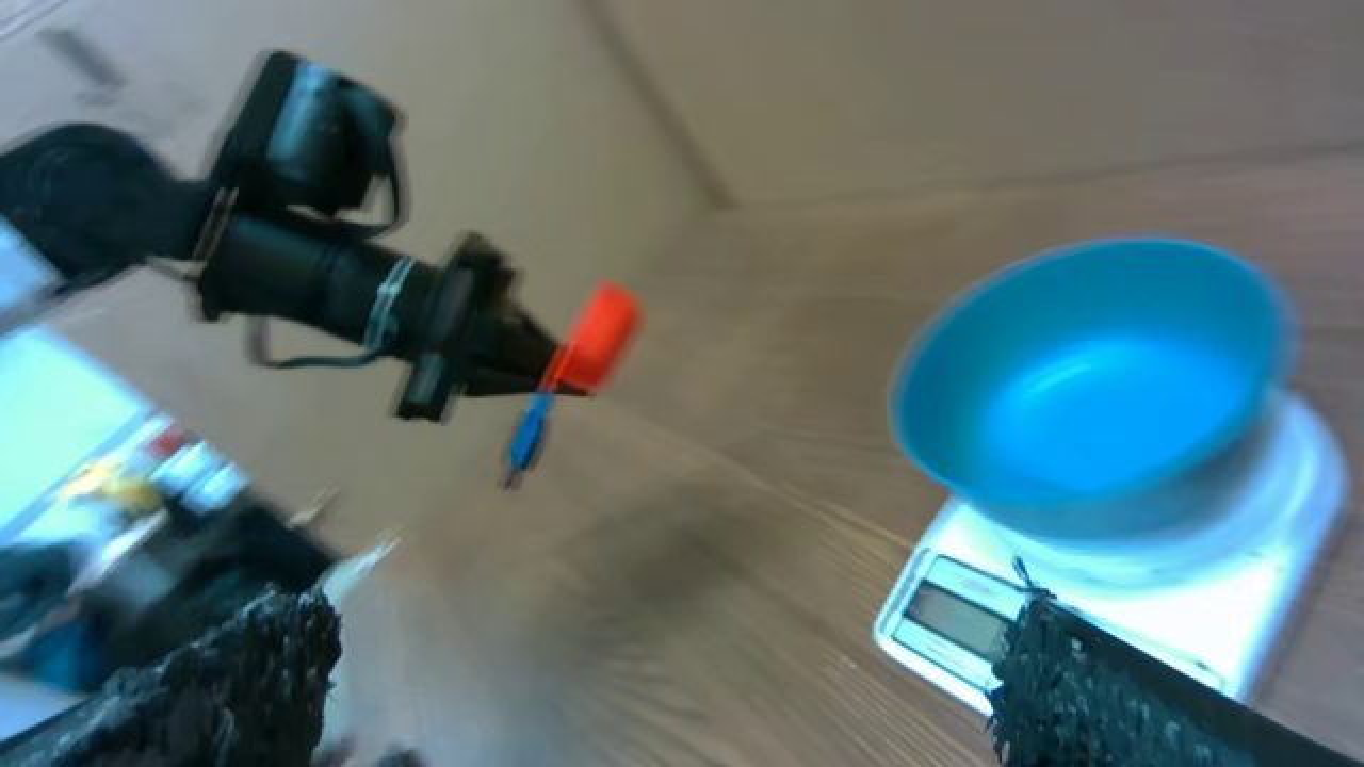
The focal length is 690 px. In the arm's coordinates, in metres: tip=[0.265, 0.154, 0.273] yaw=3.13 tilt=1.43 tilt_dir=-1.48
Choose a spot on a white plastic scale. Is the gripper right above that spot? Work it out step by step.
White plastic scale: at (1186, 589)
Spot straight below the gripper: below the image
Offset right in the image ≈ 0.095 m
Offset up in the image ≈ 0.139 m
Image right, in the arm's axes = (cos(yaw), sin(yaw)) = (cos(3.13), sin(3.13)) = (-1.000, 0.012)
Image up, in the arm's axes = (-sin(yaw), cos(yaw)) = (-0.012, -1.000)
Move = offset right × image right + offset up × image up = 0.095 × (-1.000, 0.012) + 0.139 × (-0.012, -1.000) = (-0.097, -0.138) m
New position = tip + move = (0.265, 0.154) + (-0.097, -0.138) = (0.168, 0.016) m
Distance to move = √((-0.097)² + (-0.138)²) = 0.169 m
Lined up (within 0.02 m)? 0.169 ≥ 0.02, so no
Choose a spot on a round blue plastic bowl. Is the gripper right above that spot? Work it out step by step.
Round blue plastic bowl: at (1096, 371)
Spot straight below the gripper: below the image
Offset right in the image ≈ 0.122 m
Offset up in the image ≈ 0.265 m
Image right, in the arm's axes = (cos(yaw), sin(yaw)) = (cos(3.13), sin(3.13)) = (-1.000, 0.012)
Image up, in the arm's axes = (-sin(yaw), cos(yaw)) = (-0.012, -1.000)
Move = offset right × image right + offset up × image up = 0.122 × (-1.000, 0.012) + 0.265 × (-0.012, -1.000) = (-0.125, -0.264) m
New position = tip + move = (0.265, 0.154) + (-0.125, -0.264) = (0.140, -0.110) m
Distance to move = √((-0.125)² + (-0.264)²) = 0.292 m
Lined up (within 0.02 m)? 0.292 ≥ 0.02, so no
